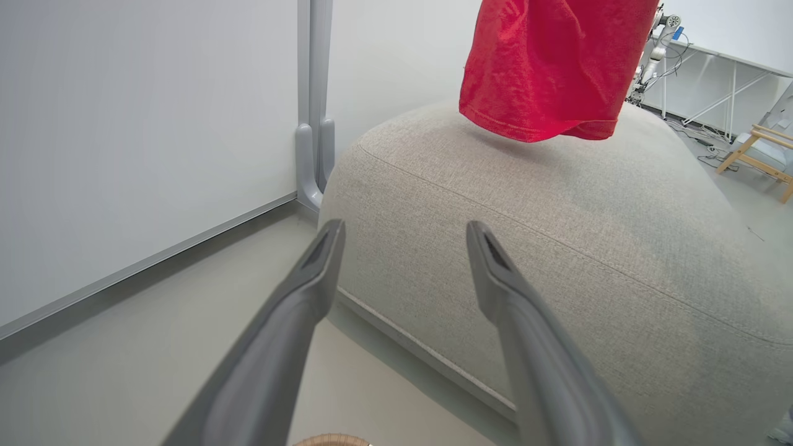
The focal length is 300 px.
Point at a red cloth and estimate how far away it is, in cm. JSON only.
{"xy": [557, 48], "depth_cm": 31.0}
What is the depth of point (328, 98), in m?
0.655
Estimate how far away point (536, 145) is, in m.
0.396
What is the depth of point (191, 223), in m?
0.514
